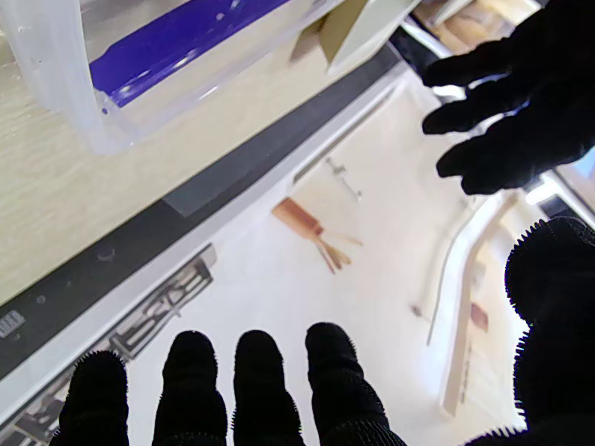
Question: please estimate depth for point (147, 26)
I need it in cm. Roughly is fine. Digits only.
Answer: 22

Question: Under 35 centimetres from the camera, the container at (167, 40)?
Answer: Yes

Question: Is the distance from the camera to point (138, 249) smaller than the distance from the camera to point (518, 220)?
Answer: Yes

Question: What distance is point (404, 239) from the camera at? I need it in cm. Roughly is fine. Digits only.
Answer: 76

Question: Give an estimate of the distance between point (147, 26) and point (404, 239). I need it in cm. Roughly is fine. Digits only.
Answer: 62

Question: What's the depth to point (334, 102)? I need it in cm. Roughly is fine. Digits only.
Answer: 81

